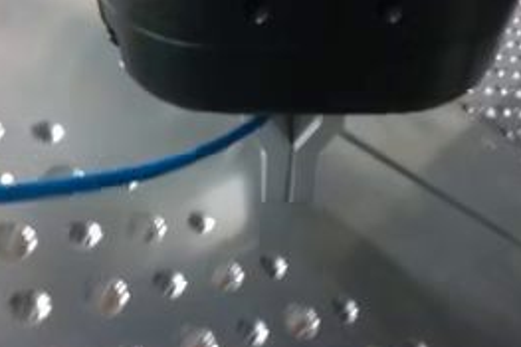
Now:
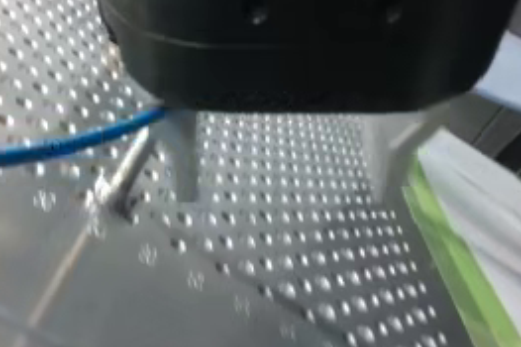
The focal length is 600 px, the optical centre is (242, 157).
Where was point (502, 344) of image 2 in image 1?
out of view
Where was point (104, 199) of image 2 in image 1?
hidden
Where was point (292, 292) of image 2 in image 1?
[491, 116]
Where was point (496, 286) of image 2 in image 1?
out of view
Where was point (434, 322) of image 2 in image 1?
out of view
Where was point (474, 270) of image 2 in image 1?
out of view
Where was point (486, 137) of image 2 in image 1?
out of view
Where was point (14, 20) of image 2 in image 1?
out of view
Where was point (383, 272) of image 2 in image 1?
out of view
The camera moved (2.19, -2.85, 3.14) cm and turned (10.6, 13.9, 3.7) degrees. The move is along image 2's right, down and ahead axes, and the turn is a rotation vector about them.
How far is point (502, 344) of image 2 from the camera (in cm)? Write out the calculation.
In image 1: out of view, so can't triangulate
Depth by eye ≈ 32.9 cm
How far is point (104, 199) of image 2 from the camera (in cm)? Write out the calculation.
In image 1: hidden, so can't triangulate
Depth by eye ≈ 22.8 cm
